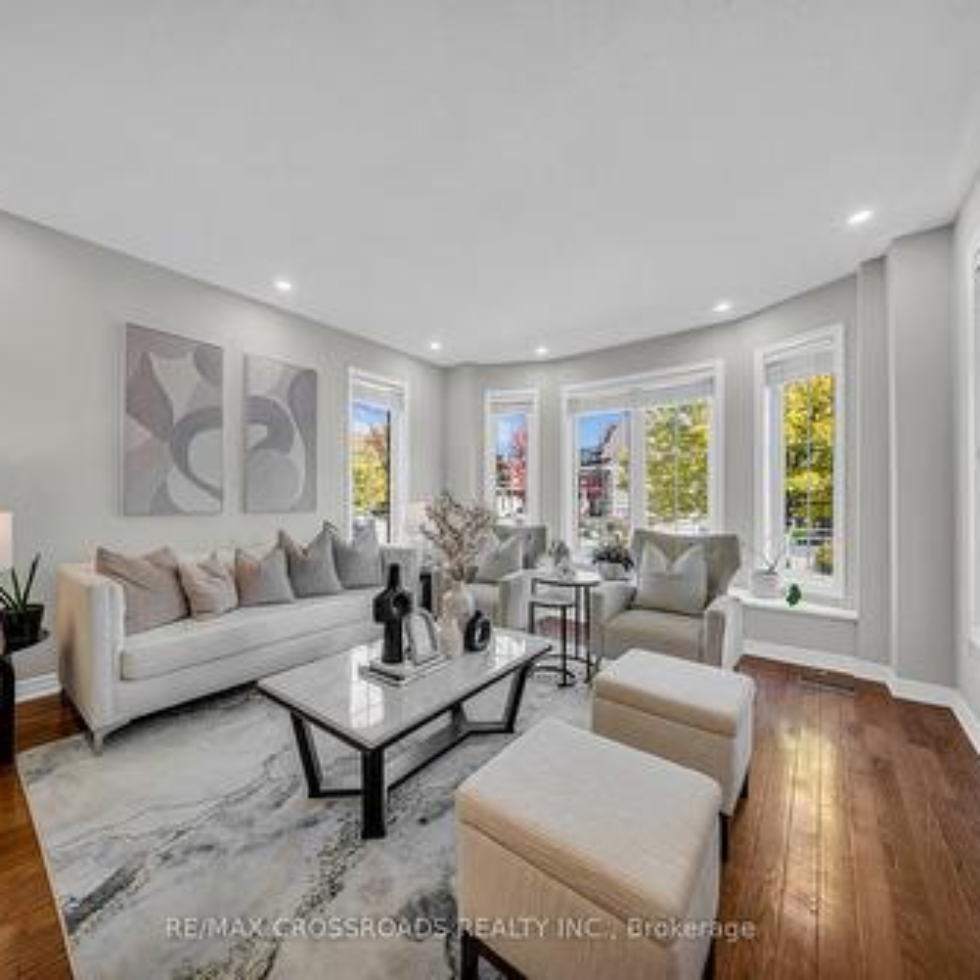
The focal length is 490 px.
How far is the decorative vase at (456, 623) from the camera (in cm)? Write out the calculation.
Edge pixels: (462, 581), (450, 657)
True size ≈ 36.8 cm
Size in the image = √((462 - 450)² + (657 - 581)²) = 77 px
Distance = focal length × true size / size in the image = 490 × 36.8 / 77 = 234.2 cm
